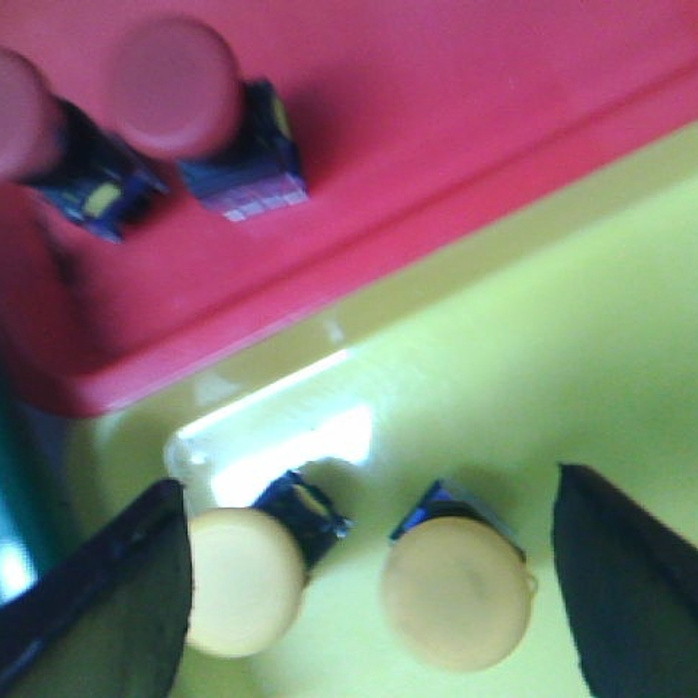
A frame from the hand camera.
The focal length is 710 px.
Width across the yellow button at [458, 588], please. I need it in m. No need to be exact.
0.04m
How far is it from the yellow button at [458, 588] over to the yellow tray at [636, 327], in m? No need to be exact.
0.12m
